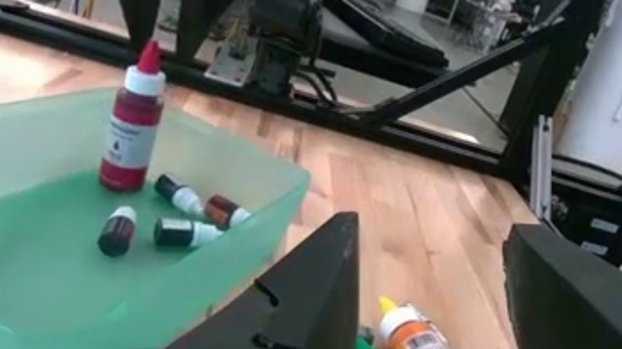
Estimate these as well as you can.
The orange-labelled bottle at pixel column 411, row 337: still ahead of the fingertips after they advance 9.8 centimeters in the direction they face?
yes
